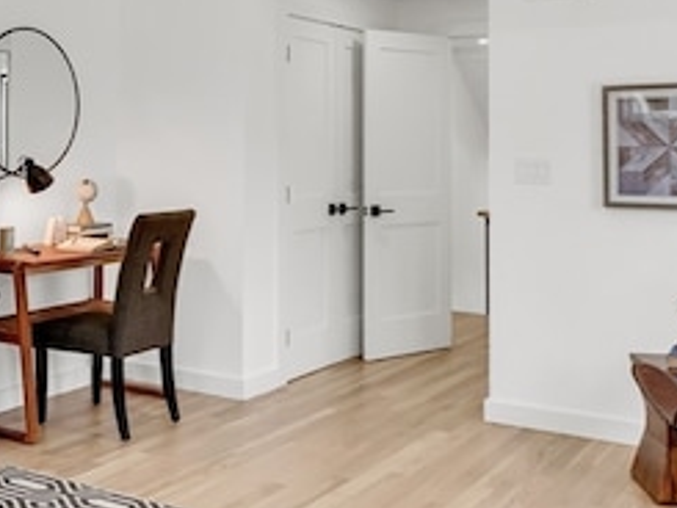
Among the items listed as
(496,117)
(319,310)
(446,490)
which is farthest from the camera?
(319,310)

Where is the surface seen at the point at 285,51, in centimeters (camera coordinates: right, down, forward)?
(-29, -113, 550)

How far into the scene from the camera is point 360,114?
249 inches

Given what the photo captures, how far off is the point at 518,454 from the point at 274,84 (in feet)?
7.42

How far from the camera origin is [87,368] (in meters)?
5.37

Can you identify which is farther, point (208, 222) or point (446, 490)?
point (208, 222)

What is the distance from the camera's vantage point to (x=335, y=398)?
5.37 m

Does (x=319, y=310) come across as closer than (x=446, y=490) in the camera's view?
No

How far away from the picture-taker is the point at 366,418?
5006 millimetres

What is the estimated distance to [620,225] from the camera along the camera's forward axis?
4622 millimetres

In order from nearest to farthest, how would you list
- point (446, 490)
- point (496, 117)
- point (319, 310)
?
point (446, 490), point (496, 117), point (319, 310)

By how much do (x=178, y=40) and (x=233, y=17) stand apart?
370 millimetres

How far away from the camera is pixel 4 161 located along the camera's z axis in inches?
187

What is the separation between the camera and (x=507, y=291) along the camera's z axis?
193 inches

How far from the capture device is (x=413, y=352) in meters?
6.47

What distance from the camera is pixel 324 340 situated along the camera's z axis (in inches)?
239

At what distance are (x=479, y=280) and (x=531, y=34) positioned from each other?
356 centimetres

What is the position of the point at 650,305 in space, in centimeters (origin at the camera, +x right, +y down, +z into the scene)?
(134, 20, 459)

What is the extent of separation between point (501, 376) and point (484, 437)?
1.13 ft

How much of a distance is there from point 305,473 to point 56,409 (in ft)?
4.84

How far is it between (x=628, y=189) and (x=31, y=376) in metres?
2.75

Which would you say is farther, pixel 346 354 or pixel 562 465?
pixel 346 354

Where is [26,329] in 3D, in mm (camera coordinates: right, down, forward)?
(-1357, 329, 4300)
